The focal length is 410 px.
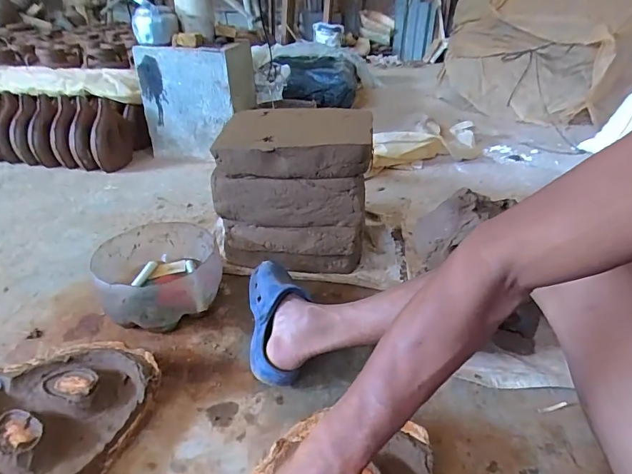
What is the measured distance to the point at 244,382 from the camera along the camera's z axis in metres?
0.675

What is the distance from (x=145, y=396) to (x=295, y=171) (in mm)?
452

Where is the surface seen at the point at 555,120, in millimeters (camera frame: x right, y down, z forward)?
(1099, -536, 1902)

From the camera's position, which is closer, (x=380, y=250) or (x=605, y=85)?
(x=380, y=250)

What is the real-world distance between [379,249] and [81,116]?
1.142 meters

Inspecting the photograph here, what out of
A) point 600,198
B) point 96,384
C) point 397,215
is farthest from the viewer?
point 397,215

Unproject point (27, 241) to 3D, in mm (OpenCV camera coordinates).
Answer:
(-735, 12, 1010)

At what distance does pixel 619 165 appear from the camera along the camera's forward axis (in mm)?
280

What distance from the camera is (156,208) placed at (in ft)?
3.951

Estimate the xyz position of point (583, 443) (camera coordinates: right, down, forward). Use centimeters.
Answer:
(37.7, 29.2, 58.7)

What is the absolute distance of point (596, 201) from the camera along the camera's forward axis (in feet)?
0.950

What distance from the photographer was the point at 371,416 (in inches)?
14.08

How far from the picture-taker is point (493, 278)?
35.7cm

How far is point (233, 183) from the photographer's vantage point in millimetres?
783

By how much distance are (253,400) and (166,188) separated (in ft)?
2.979

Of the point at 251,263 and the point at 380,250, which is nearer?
the point at 251,263

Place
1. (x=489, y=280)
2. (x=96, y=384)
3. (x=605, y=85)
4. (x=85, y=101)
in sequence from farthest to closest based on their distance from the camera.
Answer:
(x=605, y=85) > (x=85, y=101) > (x=96, y=384) > (x=489, y=280)

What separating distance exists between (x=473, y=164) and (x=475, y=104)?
30.94 inches

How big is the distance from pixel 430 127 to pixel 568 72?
75.6cm

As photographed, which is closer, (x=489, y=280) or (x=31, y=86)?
(x=489, y=280)

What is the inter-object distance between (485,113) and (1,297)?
6.847 ft

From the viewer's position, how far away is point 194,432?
59.3 cm

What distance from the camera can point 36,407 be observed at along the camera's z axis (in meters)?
0.572
